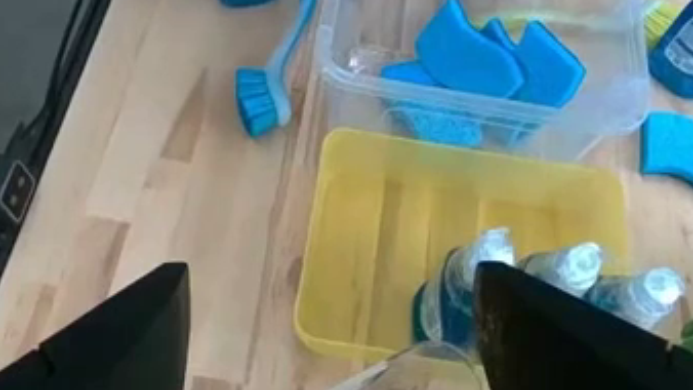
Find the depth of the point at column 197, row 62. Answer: That's 668 millimetres.
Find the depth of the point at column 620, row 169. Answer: That's 664 millimetres.
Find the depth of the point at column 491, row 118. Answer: That's 506 millimetres.
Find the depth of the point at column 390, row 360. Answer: That's 469 millimetres.
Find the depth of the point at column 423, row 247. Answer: That's 603 millimetres.
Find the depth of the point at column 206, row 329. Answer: That's 547 millimetres.
